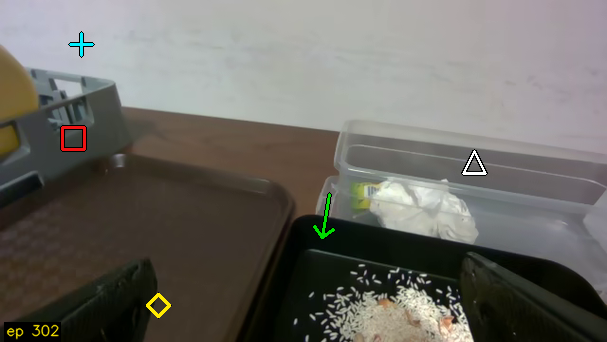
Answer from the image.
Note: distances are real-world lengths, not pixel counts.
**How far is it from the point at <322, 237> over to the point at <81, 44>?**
~62.2cm

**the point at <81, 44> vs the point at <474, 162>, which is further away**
The point at <81, 44>

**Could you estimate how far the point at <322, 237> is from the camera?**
~32.6cm

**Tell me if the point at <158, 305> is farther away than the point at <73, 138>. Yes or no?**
No

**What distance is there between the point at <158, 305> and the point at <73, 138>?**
~28.3cm

